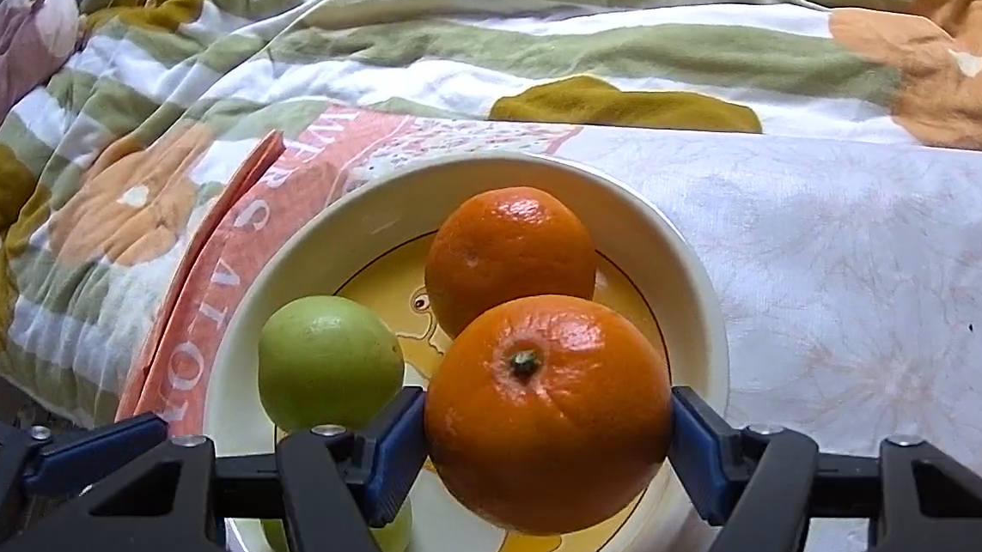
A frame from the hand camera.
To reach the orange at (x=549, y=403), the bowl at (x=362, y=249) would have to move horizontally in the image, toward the right.
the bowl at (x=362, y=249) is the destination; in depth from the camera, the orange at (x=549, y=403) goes farther
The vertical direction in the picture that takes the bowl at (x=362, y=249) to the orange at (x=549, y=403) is down.
